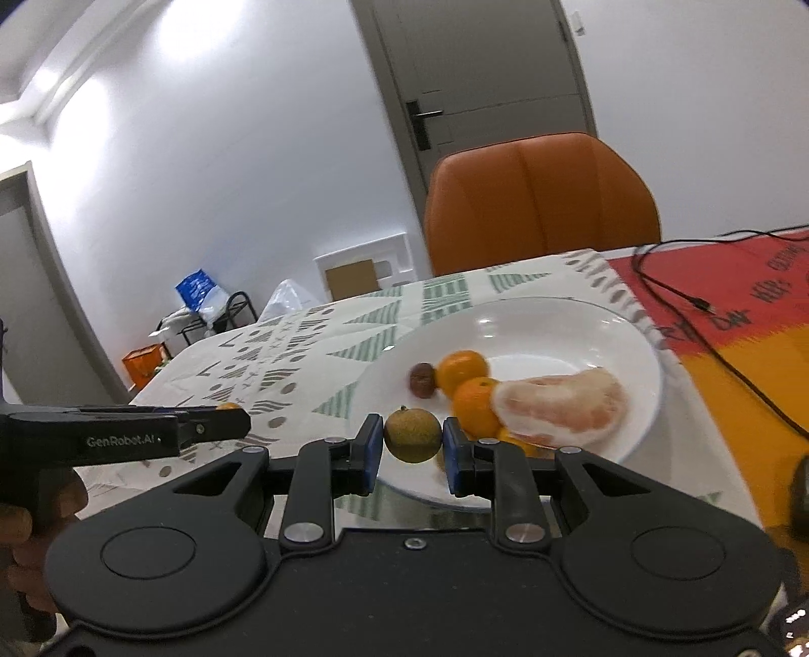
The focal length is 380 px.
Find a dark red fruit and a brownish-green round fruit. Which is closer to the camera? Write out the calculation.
Dark red fruit: at (422, 379), depth ~ 27.7 cm
Brownish-green round fruit: at (412, 435), depth ~ 12.4 cm
Compare the depths: 12.4 < 27.7
Answer: brownish-green round fruit
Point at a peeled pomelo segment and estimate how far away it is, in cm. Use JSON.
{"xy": [562, 410], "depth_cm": 19.1}
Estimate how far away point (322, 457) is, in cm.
8.5
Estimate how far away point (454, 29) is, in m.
1.22
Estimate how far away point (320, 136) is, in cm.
149.9
